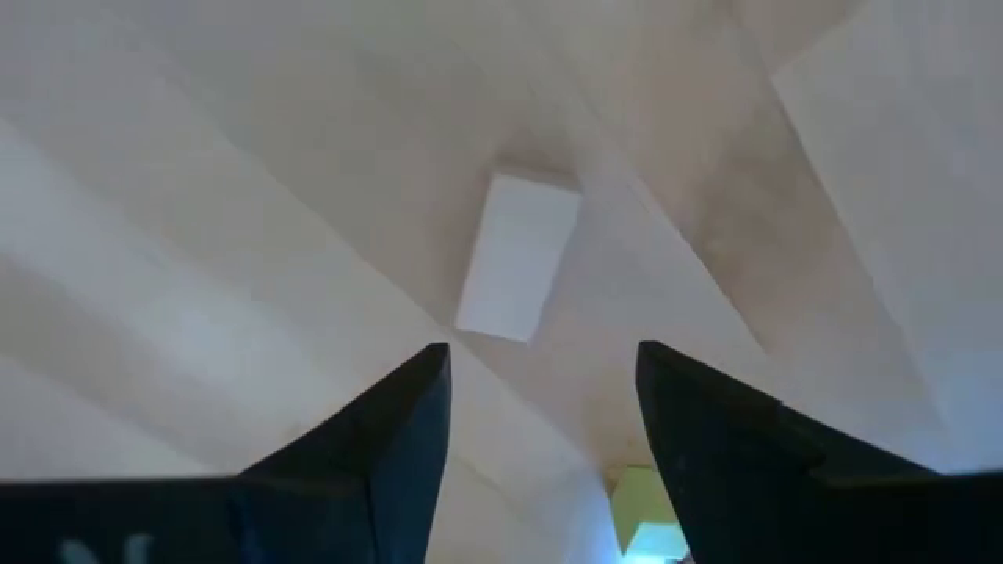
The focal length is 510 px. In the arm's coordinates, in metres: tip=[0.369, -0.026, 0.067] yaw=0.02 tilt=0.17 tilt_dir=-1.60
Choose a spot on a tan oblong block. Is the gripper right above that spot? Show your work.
Tan oblong block: at (517, 256)
Where the gripper would land: (537, 238)
Error right in the picture ≈ -0.006 m
Error up in the picture ≈ -0.007 m
Picture right, in the arm's axes = (cos(yaw), sin(yaw)) = (cos(0.02), sin(0.02)) = (1.000, 0.020)
Picture up, in the arm's axes = (-sin(yaw), cos(yaw)) = (-0.020, 1.000)
Move = error right × picture right + error up × picture up = -0.006 × (1.000, 0.020) + (-0.007) × (-0.020, 1.000) = (-0.006, -0.007) m
Target = tip + move = (0.369, -0.026) + (-0.006, -0.007) = (0.363, -0.033) m
Length of the move = √((-0.006)² + (-0.007)²) = 0.009 m
Lined up (within 0.02 m)? 0.009 < 0.02, so yes
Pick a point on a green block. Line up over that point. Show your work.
Green block: at (651, 509)
Where the gripper would land: (537, 238)
Error right in the picture ≈ 0.054 m
Error up in the picture ≈ -0.128 m
Picture right, in the arm's axes = (cos(yaw), sin(yaw)) = (cos(0.02), sin(0.02)) = (1.000, 0.020)
Picture up, in the arm's axes = (-sin(yaw), cos(yaw)) = (-0.020, 1.000)
Move = error right × picture right + error up × picture up = 0.054 × (1.000, 0.020) + (-0.128) × (-0.020, 1.000) = (0.057, -0.127) m
Target = tip + move = (0.369, -0.026) + (0.057, -0.127) = (0.426, -0.153) m
Length of the move = √(0.057² + (-0.127)²) = 0.139 m
Already lined up (within 0.02 m)? 0.139 ≥ 0.02, so no
